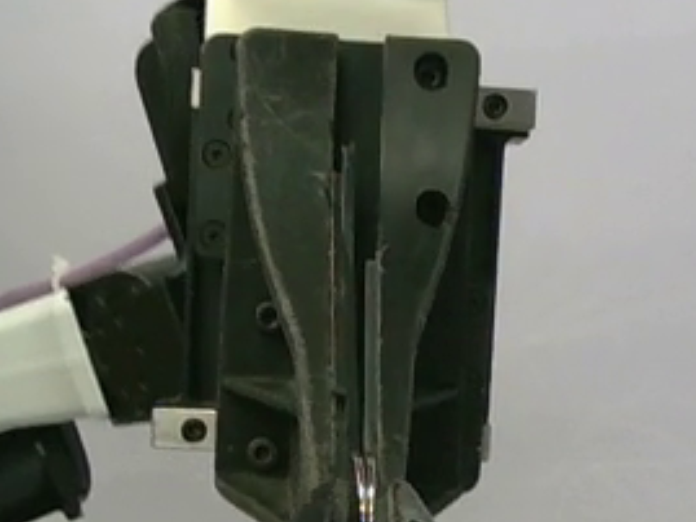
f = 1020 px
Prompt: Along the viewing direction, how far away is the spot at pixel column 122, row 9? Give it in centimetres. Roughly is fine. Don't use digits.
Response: seventy-one centimetres

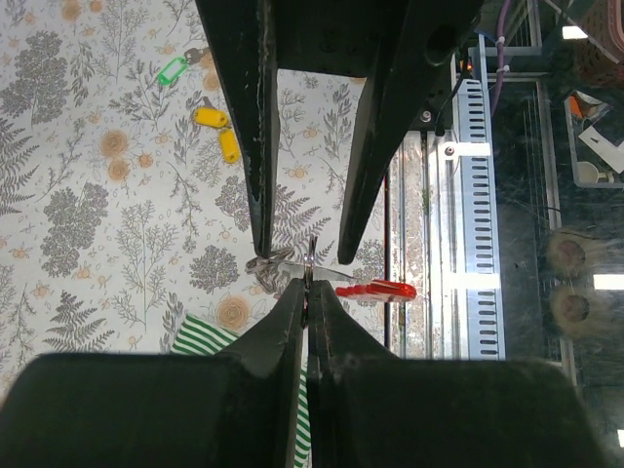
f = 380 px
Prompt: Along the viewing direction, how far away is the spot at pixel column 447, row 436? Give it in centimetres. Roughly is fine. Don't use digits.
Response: three centimetres

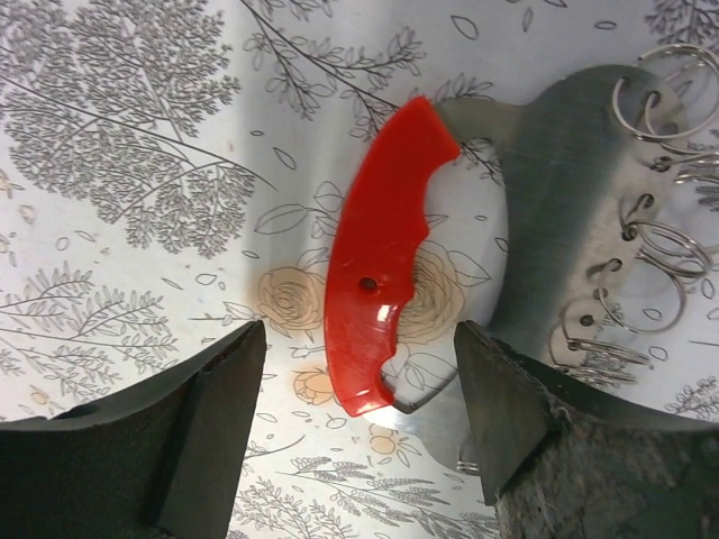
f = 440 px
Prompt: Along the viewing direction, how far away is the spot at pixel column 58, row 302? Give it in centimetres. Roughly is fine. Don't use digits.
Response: eighteen centimetres

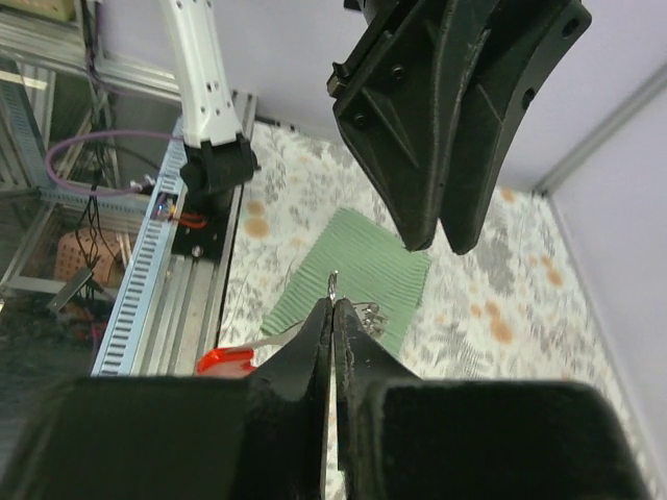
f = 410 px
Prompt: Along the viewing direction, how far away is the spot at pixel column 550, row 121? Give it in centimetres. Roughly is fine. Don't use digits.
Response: eighty-seven centimetres

